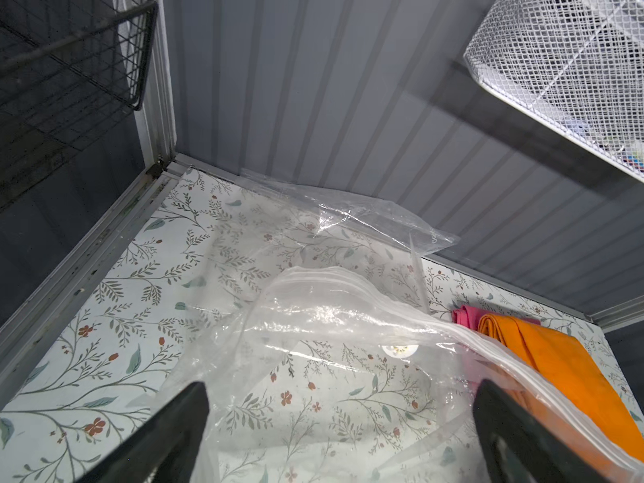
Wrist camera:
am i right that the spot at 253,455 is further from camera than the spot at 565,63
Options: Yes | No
Yes
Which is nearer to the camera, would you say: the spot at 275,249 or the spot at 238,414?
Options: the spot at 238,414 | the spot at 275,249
the spot at 238,414
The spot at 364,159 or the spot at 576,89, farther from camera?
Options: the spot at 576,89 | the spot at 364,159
the spot at 364,159
